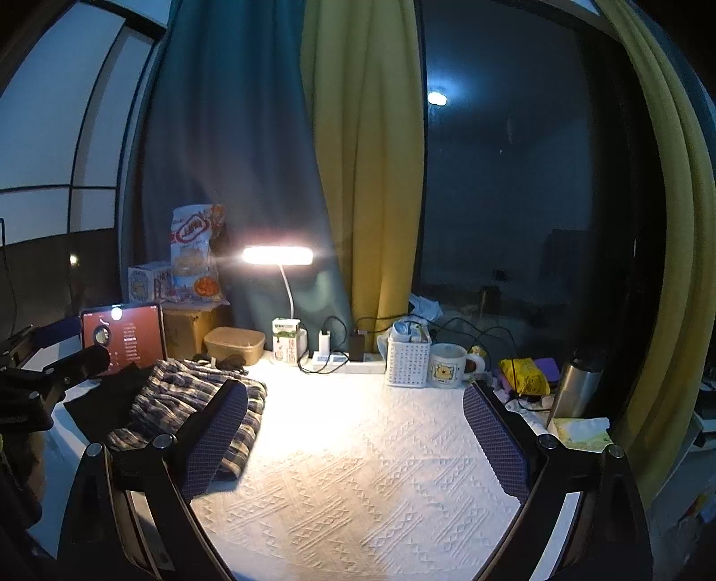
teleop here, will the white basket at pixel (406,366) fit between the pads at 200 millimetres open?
yes
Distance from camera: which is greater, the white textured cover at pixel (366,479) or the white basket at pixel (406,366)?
the white basket
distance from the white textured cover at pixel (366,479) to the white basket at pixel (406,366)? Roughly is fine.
30 centimetres
